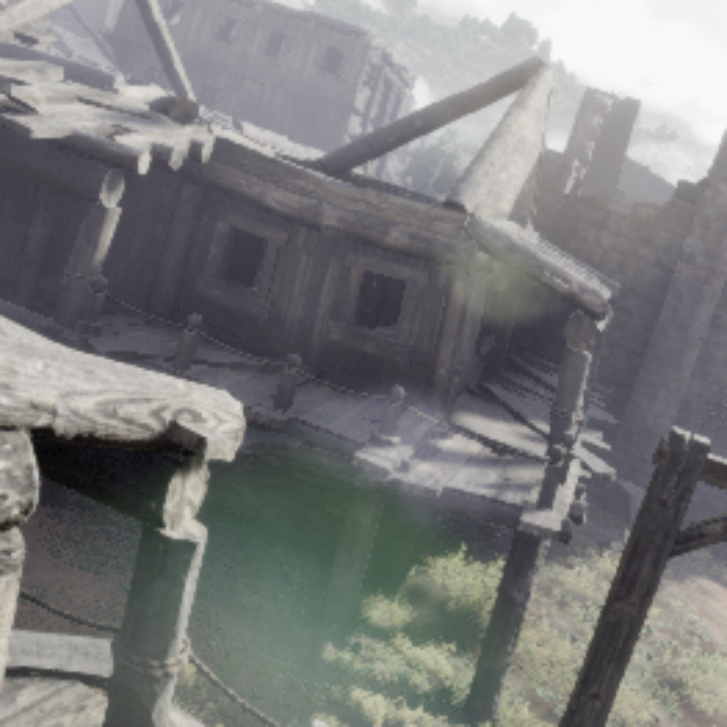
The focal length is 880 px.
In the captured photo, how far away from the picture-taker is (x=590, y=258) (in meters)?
23.3

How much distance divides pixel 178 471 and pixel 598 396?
15.9m

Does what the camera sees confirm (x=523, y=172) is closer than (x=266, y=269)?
No

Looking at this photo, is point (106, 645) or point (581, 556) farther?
point (581, 556)

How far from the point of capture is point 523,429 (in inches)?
586

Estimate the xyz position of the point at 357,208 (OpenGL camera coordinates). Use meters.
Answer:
(-0.01, 2.43, -13.84)

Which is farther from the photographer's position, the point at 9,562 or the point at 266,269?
the point at 266,269

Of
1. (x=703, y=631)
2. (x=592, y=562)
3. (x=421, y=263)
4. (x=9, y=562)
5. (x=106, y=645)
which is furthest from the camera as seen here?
(x=592, y=562)

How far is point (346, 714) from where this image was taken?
397 inches

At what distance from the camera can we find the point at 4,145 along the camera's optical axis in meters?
12.9

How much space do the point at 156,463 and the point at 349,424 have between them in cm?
651

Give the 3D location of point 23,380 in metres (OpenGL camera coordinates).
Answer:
(-1.43, -0.07, -3.98)

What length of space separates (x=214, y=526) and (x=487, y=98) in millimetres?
9275

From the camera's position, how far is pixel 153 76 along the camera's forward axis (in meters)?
38.0

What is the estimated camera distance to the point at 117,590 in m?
11.4

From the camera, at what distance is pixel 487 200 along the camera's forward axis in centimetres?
1538

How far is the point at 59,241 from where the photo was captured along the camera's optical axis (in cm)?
1536

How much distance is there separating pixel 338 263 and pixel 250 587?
509cm

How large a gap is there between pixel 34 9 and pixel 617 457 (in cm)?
1695

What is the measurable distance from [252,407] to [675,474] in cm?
663

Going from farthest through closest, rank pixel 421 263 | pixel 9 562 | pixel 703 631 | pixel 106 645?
1. pixel 703 631
2. pixel 421 263
3. pixel 106 645
4. pixel 9 562

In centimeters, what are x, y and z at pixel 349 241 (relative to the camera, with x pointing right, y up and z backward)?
(-14, 192, -1396)

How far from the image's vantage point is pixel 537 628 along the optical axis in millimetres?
14005
